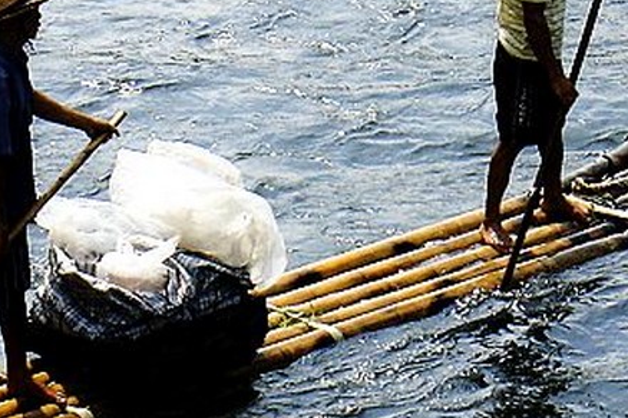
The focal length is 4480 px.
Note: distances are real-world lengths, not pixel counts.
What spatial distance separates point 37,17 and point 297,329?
288cm

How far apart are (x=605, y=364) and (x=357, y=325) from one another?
1.11 meters

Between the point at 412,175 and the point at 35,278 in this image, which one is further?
the point at 412,175

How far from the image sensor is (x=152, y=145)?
19.0 metres

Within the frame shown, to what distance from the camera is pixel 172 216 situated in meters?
18.4

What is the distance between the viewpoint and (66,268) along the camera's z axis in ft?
59.6

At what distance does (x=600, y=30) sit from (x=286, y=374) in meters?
10.3

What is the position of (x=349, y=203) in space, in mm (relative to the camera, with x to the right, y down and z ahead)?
(188, -27, 23980)

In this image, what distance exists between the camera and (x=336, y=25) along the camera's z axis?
3000 centimetres

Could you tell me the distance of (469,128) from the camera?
1022 inches

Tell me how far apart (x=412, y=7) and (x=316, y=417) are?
1206cm

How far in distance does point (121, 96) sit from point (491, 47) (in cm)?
262

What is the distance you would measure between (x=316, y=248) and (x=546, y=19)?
9.68 ft

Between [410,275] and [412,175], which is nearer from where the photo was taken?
[410,275]

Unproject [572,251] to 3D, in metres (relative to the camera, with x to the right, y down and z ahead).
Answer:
(1.21, 0.20, 21.01)

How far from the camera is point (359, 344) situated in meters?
19.8

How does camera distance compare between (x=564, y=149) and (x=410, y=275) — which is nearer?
(x=410, y=275)

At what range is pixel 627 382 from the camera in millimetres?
19257

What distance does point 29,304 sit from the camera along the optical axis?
65.0 feet

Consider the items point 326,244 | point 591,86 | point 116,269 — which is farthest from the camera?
point 591,86

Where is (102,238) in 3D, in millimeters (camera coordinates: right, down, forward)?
(-867, 120, 18356)

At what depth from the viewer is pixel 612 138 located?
25.5 metres

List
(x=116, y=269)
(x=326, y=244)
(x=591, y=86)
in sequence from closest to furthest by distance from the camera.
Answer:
(x=116, y=269), (x=326, y=244), (x=591, y=86)
